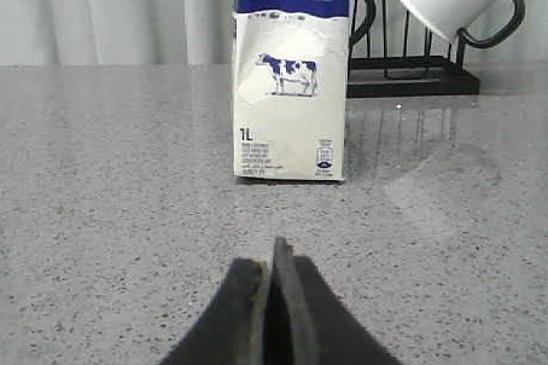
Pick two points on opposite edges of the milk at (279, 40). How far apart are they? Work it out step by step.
Physical size ≈ 7.2 cm
Edge pixels: (233, 41), (349, 39)
Apparent size = √((349 - 233)² + (41 - 39)²) = 116 px
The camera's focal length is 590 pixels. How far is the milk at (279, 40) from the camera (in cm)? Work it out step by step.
Distance from the camera = focal length × physical size / apparent size = 590 × 7.2 / 116 = 36.6 cm
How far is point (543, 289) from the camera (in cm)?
28.2
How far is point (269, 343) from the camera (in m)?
0.109
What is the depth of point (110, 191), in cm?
40.2
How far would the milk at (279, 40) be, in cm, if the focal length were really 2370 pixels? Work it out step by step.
Distance from the camera = focal length × physical size / apparent size = 2370 × 7.2 / 116 = 147.1 cm
